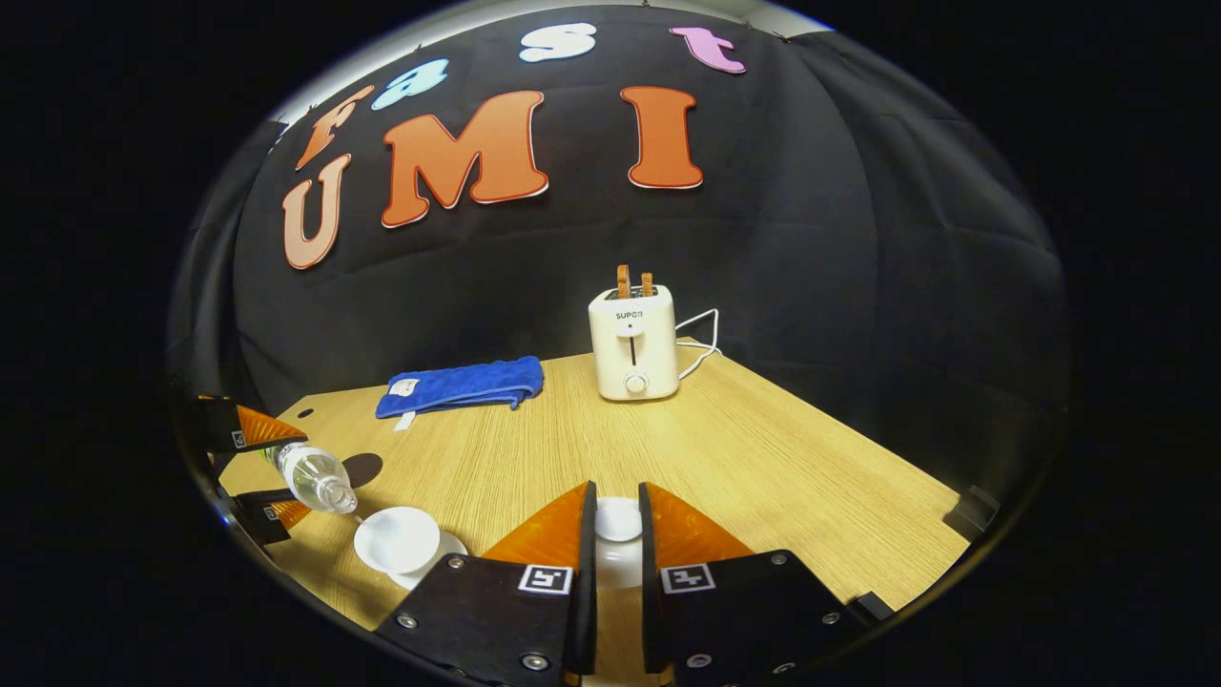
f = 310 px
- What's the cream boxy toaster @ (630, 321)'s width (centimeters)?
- Approx. 12.3 cm.
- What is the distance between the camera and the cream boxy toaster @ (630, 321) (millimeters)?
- Approx. 427 mm.
